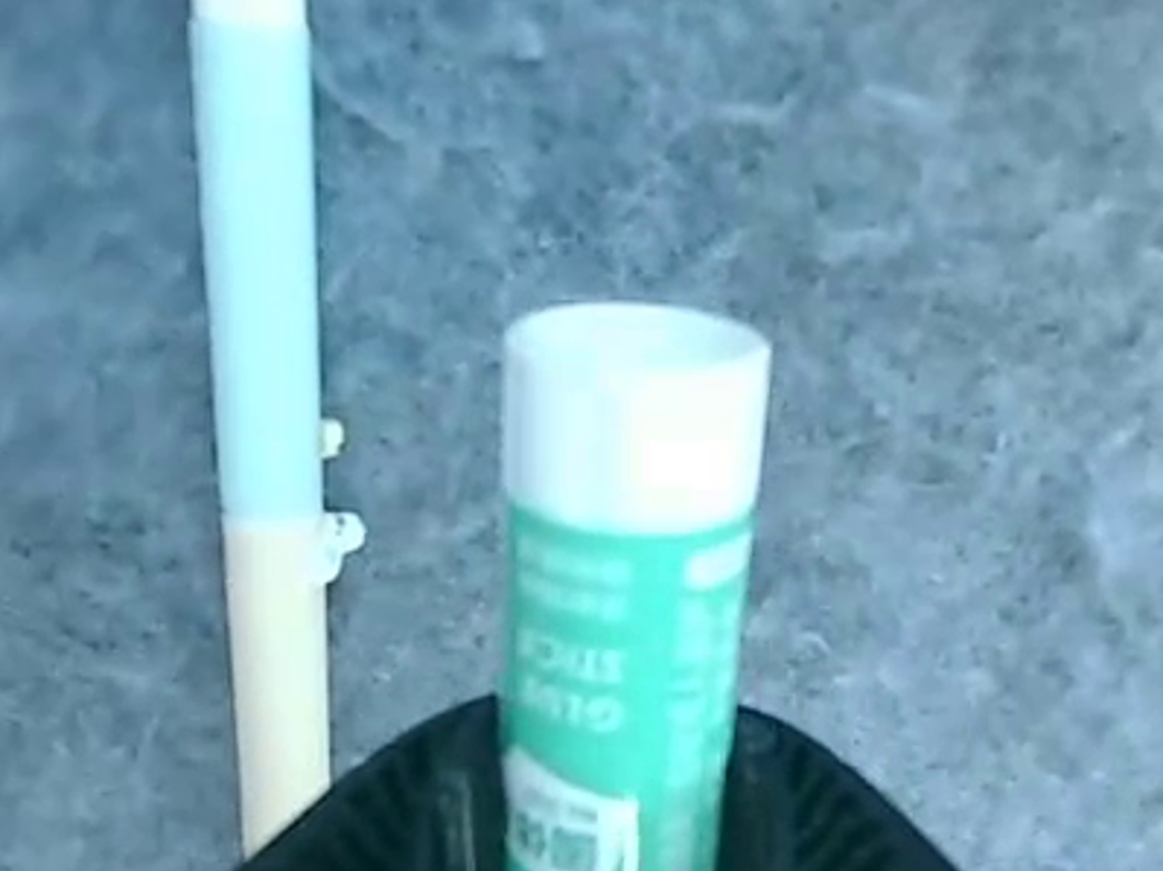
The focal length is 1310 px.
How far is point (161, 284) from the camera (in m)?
0.156
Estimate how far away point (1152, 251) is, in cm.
15.0
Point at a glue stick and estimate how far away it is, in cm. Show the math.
Pixel: (622, 633)
Endpoints: (503, 743), (734, 746)
Size in the image = √((734 - 503)² + (746 - 743)²) = 231 px
True size ≈ 2.1 cm
Distance = focal length · true size / size in the image = 1310 · 2.1 / 231 = 11.9 cm
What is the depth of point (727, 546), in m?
0.112
